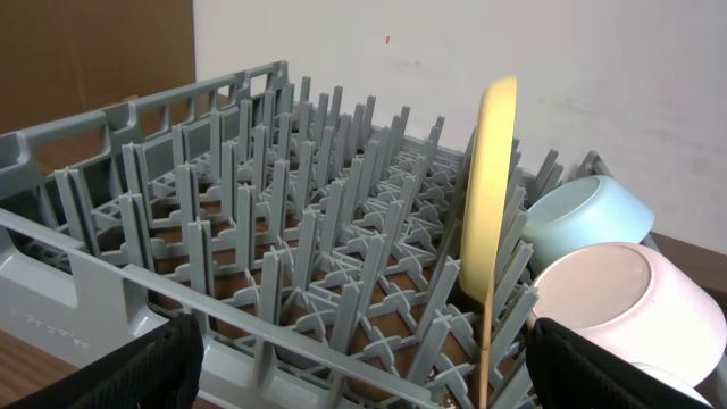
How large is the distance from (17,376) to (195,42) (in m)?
0.603

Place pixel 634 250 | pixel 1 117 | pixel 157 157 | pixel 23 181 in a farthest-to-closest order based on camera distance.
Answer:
pixel 1 117 > pixel 157 157 > pixel 23 181 > pixel 634 250

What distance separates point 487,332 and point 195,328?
0.758 feet

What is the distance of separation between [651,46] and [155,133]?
0.603m

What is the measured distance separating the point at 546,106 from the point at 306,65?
1.268 ft

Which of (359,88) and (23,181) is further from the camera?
(359,88)

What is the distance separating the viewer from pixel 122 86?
0.556m

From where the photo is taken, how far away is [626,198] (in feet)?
1.045

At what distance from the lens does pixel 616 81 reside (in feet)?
1.625

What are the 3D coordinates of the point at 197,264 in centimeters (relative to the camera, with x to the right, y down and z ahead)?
(-11.5, 4.0, 24.9)

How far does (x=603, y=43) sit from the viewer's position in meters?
0.481

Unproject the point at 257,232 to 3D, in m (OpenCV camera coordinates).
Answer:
(-0.110, 0.028, 0.372)

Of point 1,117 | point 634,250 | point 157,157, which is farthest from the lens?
point 1,117

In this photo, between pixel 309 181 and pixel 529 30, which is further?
pixel 529 30

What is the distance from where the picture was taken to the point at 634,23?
0.461 metres

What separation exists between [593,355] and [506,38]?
53.8 cm

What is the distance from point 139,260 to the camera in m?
0.270

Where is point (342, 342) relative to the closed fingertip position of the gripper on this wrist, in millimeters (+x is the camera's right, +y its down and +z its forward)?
(-15, 57, 149)

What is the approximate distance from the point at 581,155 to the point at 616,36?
162 mm

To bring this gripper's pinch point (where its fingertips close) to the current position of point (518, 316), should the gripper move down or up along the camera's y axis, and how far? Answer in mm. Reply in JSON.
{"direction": "down", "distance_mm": 43}

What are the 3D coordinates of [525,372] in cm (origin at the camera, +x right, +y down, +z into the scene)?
(8.9, 9.4, 20.5)

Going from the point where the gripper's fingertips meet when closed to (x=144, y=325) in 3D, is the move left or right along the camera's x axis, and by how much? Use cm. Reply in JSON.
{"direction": "left", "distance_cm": 12.1}

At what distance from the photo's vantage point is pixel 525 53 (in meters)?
0.516

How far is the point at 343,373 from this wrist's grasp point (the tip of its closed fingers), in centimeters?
7.9

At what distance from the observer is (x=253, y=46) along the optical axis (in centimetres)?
63.6

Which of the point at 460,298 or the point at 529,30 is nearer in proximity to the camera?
the point at 460,298

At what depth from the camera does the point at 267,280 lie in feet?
0.770
